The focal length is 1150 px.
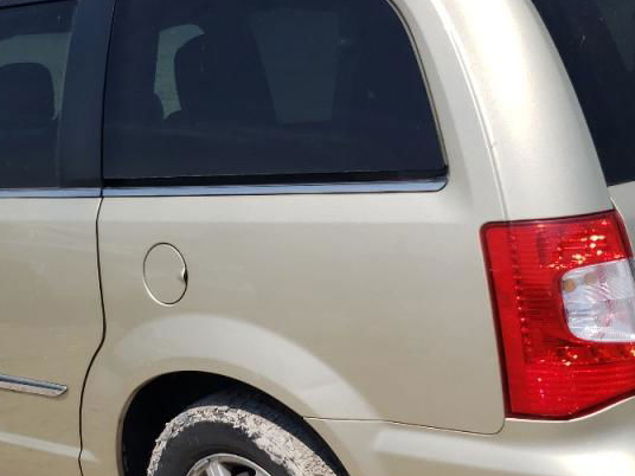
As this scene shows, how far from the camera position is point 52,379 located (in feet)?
10.8

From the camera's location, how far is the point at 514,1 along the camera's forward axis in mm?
2550

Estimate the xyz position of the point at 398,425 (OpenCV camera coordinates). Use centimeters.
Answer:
(18, 42, 258)

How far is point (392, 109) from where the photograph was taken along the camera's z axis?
8.65ft

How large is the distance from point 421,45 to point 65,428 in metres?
1.56

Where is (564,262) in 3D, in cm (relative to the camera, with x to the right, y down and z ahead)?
(51, 5, 239)

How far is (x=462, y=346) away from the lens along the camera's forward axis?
2464 mm

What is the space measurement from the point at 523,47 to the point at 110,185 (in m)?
1.22

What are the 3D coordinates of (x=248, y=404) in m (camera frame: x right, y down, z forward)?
(-0.18, 0.42, 2.90)

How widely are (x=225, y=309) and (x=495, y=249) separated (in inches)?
29.2

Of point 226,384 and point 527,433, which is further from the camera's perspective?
point 226,384

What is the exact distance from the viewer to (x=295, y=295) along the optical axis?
2695mm

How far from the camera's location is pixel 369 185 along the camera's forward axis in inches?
103

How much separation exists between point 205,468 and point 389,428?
0.66m

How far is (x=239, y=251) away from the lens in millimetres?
2793

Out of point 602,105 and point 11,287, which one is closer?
point 602,105

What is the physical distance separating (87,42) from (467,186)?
53.0 inches

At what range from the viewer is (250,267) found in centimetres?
277

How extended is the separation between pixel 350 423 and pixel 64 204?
111 cm

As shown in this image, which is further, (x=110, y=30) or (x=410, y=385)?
(x=110, y=30)

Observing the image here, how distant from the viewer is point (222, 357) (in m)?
2.82
